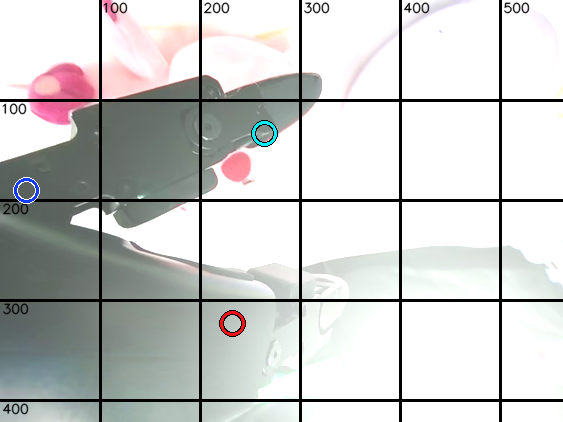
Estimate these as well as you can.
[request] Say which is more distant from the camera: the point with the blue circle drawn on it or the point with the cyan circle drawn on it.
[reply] the point with the cyan circle drawn on it
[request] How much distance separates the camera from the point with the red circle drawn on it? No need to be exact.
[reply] 8 cm
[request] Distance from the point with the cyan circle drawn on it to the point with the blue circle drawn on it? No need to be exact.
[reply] 6 cm
